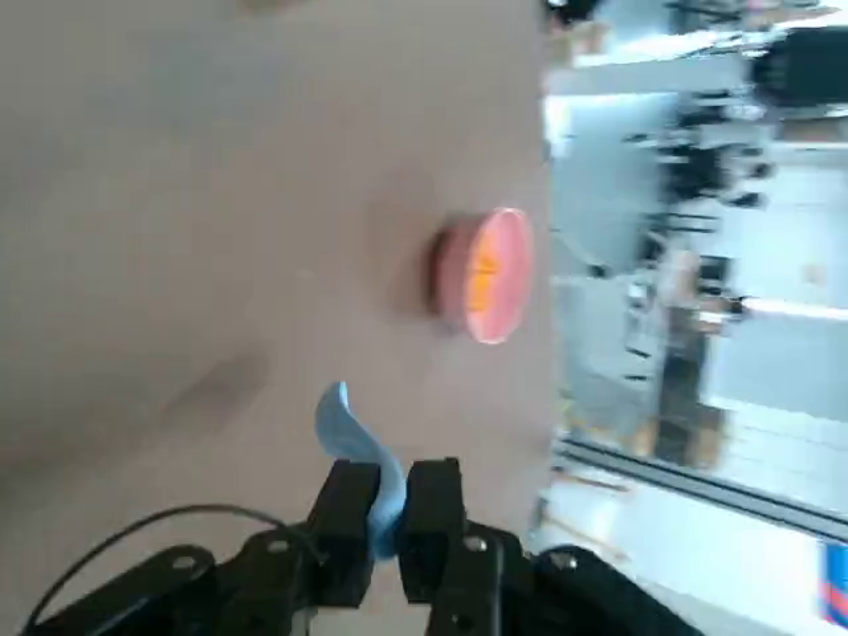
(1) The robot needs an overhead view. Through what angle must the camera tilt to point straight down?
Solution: ~60 degrees
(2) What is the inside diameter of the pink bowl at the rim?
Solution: ~0.126 meters
